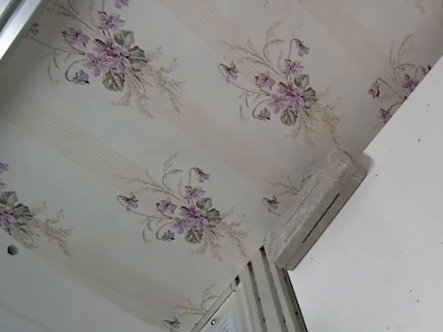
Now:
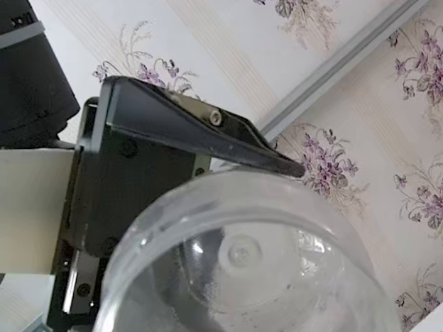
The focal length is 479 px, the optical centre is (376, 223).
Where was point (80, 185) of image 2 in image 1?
moved
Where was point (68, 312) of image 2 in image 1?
moved
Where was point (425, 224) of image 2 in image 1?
out of view
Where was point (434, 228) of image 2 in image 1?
out of view
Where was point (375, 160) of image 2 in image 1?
out of view
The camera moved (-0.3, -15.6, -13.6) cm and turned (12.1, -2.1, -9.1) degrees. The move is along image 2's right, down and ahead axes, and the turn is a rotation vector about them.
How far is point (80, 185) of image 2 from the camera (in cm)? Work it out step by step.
In image 1: it moved, so can't triangulate
Estimated depth ≈ 20.0 cm
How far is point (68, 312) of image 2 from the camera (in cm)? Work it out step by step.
In image 1: it moved, so can't triangulate
Estimated depth ≈ 20.6 cm
